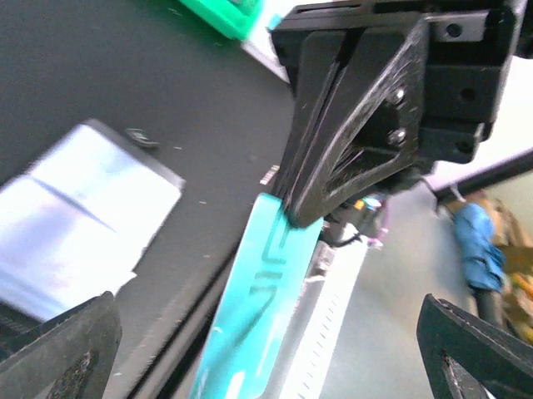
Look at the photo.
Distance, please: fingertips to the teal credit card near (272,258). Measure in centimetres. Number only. 2.7
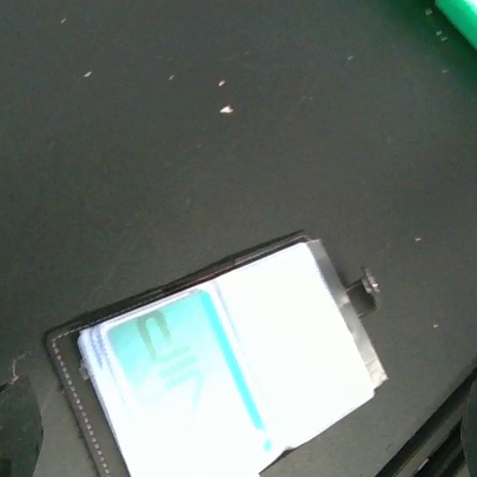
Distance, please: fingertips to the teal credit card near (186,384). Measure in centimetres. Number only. 12.3
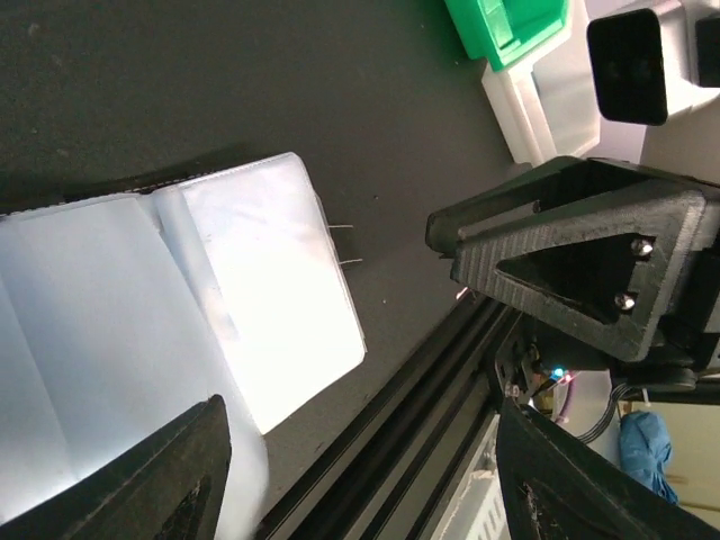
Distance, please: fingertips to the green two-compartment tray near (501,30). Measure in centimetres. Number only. 36.5
